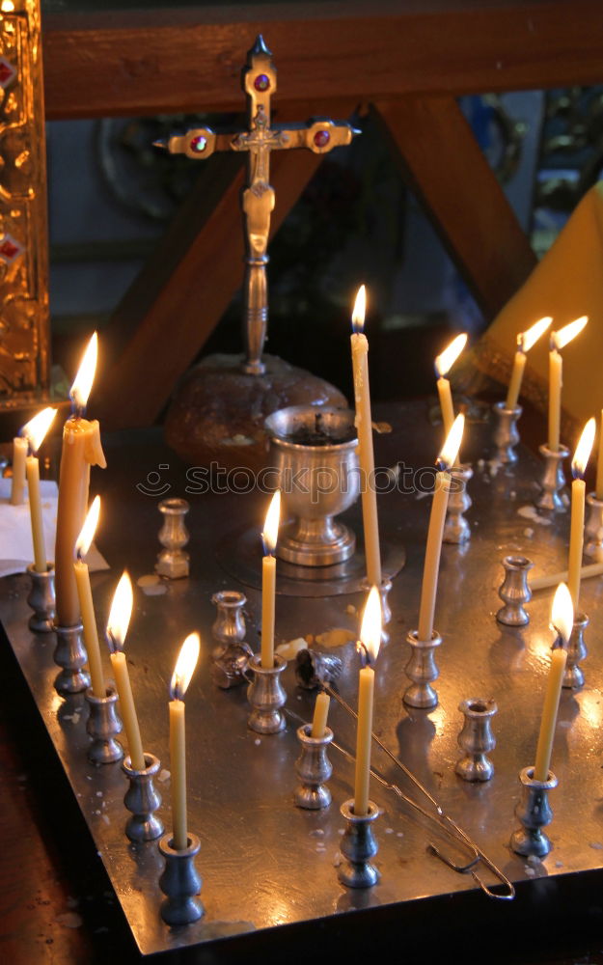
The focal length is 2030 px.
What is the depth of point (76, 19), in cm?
121.9
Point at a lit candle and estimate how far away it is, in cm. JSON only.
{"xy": [366, 441], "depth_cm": 98.4}
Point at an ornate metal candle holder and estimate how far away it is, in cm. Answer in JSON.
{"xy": [230, 640], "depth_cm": 98.1}
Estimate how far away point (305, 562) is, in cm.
107.0
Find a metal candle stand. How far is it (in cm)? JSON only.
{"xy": [534, 815], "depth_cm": 85.3}
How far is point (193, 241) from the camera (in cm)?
132.9
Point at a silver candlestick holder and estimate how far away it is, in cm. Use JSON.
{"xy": [142, 800], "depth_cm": 86.3}
